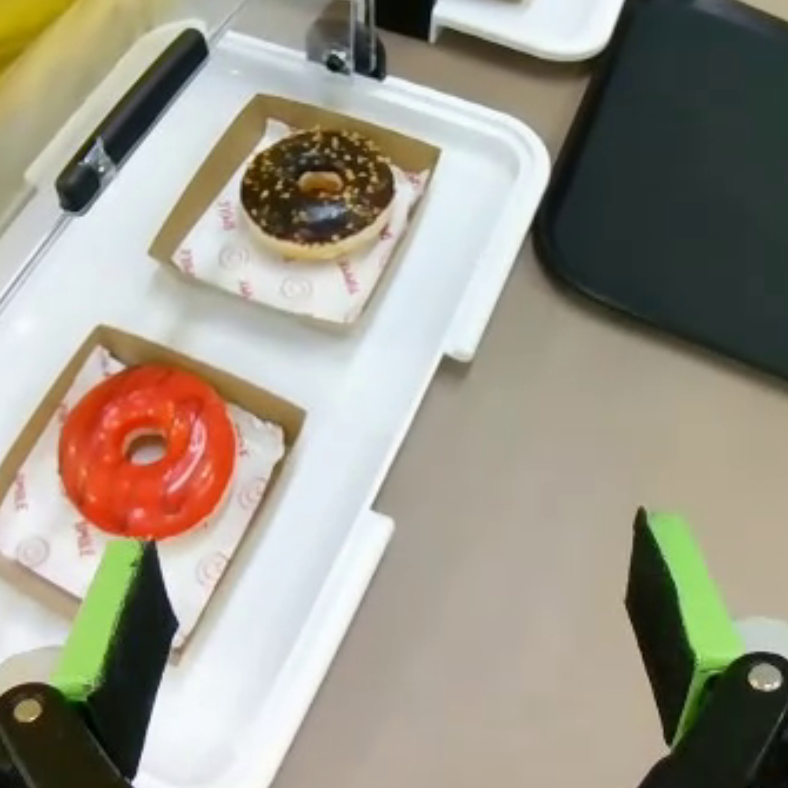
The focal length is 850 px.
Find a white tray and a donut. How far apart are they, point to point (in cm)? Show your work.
White tray: at (234, 699), depth ≈ 37.5 cm
Donut: at (135, 499), depth ≈ 39.8 cm
Offset in the image plane ≈ 10.6 cm
Depth offset = 39.8 − 37.5 = 2.3 cm
Distance = √(offset in the image plane² + depth offset²) = √(10.6² + 2.3²) = 10.8 cm
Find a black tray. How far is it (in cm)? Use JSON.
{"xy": [725, 205], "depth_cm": 53.6}
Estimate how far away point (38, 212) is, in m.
0.300
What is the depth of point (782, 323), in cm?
48.6
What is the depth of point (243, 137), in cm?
54.4
